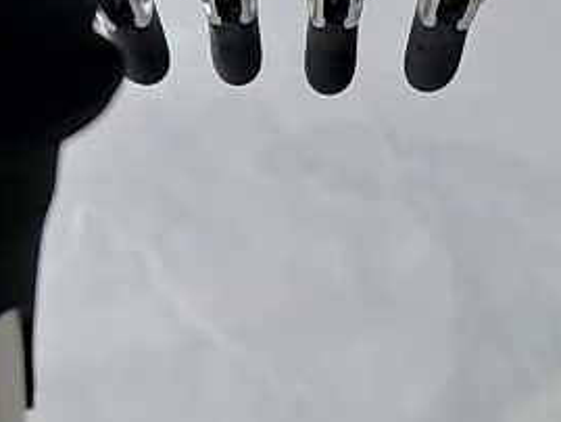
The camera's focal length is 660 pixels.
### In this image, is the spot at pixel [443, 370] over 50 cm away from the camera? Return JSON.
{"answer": false}

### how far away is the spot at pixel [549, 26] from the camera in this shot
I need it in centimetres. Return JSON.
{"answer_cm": 27.8}

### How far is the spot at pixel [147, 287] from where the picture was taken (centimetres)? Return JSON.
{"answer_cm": 24.5}

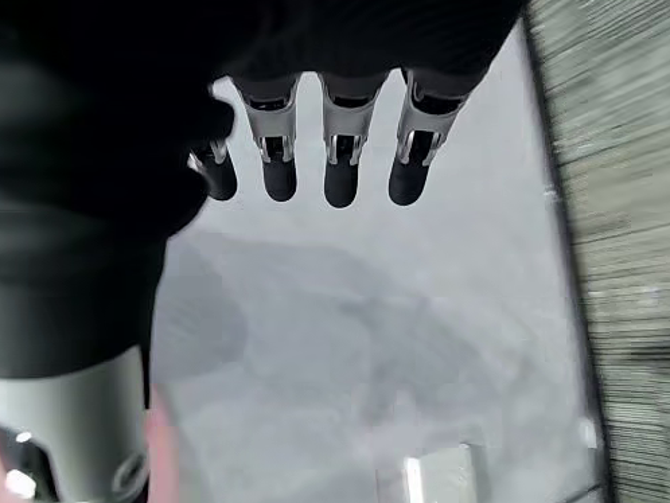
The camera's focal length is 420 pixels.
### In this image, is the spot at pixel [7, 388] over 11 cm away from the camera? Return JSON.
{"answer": false}

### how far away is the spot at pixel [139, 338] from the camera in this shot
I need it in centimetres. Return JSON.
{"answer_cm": 6.9}

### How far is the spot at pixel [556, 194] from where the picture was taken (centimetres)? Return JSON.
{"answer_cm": 71.0}

